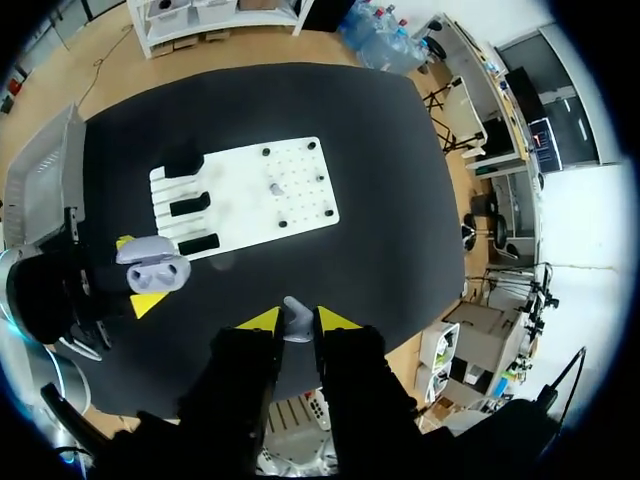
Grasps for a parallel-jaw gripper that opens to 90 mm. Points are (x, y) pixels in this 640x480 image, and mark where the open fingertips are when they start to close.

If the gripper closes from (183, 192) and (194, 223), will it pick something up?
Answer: Yes

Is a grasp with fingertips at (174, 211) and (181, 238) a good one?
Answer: No

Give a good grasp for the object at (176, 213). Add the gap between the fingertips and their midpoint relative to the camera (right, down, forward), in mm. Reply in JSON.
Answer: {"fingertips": [[190, 192], [195, 220]], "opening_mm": 42, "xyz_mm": [-170, -40, 280]}

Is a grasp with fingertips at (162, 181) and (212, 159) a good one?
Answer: Yes

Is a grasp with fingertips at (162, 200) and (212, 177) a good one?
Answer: No

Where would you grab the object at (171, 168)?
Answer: [[185, 156], [188, 183]]

